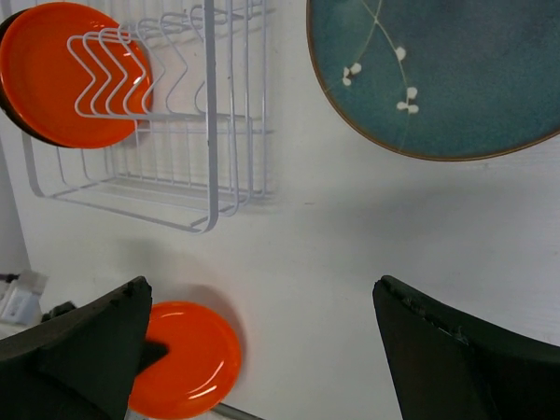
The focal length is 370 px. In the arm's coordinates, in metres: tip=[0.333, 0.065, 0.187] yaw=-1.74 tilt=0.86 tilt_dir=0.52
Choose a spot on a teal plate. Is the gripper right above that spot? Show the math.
Teal plate: pixel (441, 79)
Spot straight below the gripper: (402, 212)
Offset right in the image ≈ 0.026 m
Offset up in the image ≈ 0.099 m
Image right, in the arm's axes = (cos(yaw), sin(yaw)) = (cos(-1.74), sin(-1.74)) = (-0.168, -0.986)
Image up, in the arm's axes = (-sin(yaw), cos(yaw)) = (0.986, -0.168)
Move = offset right · image right + offset up · image up = 0.026 · (-0.168, -0.986) + 0.099 · (0.986, -0.168) = (0.093, -0.042) m
Target = tip + move = (0.333, 0.065) + (0.093, -0.042) = (0.426, 0.023) m
Distance to move = √(0.093² + (-0.042)²) = 0.102 m
Lined up (within 0.02 m)? 0.102 ≥ 0.02, so no
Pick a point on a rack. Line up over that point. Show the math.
Rack: pixel (191, 165)
Spot straight below the gripper: (402, 212)
Offset right in the image ≈ -0.245 m
Offset up in the image ≈ 0.031 m
Image right, in the arm's axes = (cos(yaw), sin(yaw)) = (cos(-1.74), sin(-1.74)) = (-0.168, -0.986)
Image up, in the arm's axes = (-sin(yaw), cos(yaw)) = (0.986, -0.168)
Move = offset right · image right + offset up · image up = -0.245 · (-0.168, -0.986) + 0.031 · (0.986, -0.168) = (0.072, 0.236) m
Target = tip + move = (0.333, 0.065) + (0.072, 0.236) = (0.405, 0.301) m
Distance to move = √(0.072² + 0.236²) = 0.247 m
Lined up before moving (within 0.02 m)? 0.247 ≥ 0.02, so no
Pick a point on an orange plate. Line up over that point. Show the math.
Orange plate: pixel (196, 375)
Spot straight below the gripper: (402, 212)
Offset right in the image ≈ -0.229 m
Offset up in the image ≈ -0.228 m
Image right, in the arm's axes = (cos(yaw), sin(yaw)) = (cos(-1.74), sin(-1.74)) = (-0.168, -0.986)
Image up, in the arm's axes = (-sin(yaw), cos(yaw)) = (0.986, -0.168)
Move = offset right · image right + offset up · image up = -0.229 · (-0.168, -0.986) + (-0.228) · (0.986, -0.168) = (-0.186, 0.264) m
Target = tip + move = (0.333, 0.065) + (-0.186, 0.264) = (0.147, 0.329) m
Distance to move = √((-0.186)² + 0.264²) = 0.323 m
Lined up before moving (within 0.02 m)? 0.323 ≥ 0.02, so no
